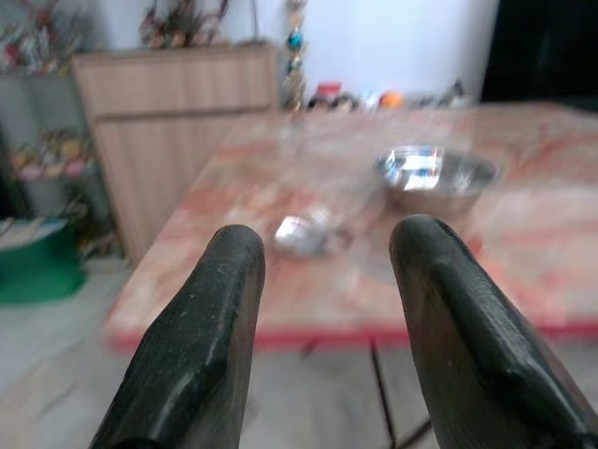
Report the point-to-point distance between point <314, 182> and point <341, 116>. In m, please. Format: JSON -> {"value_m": 0.469}
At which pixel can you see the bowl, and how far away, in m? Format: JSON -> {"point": [434, 172], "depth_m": 0.484}
